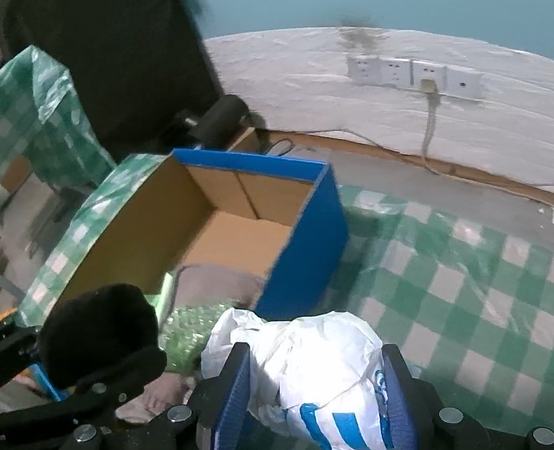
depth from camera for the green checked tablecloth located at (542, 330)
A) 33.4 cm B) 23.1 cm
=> B) 23.1 cm
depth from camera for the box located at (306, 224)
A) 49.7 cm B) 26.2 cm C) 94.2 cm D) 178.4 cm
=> B) 26.2 cm
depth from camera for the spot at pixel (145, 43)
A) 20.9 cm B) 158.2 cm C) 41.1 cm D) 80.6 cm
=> D) 80.6 cm
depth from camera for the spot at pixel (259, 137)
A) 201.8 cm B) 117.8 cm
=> B) 117.8 cm
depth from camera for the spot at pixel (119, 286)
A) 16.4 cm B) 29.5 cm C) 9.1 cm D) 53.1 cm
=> A) 16.4 cm
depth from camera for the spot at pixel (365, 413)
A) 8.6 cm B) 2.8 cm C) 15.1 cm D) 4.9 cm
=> A) 8.6 cm
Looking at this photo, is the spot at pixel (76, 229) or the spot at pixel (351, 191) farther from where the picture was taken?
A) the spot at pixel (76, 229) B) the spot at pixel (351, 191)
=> A) the spot at pixel (76, 229)
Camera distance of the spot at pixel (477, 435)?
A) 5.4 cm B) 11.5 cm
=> A) 5.4 cm
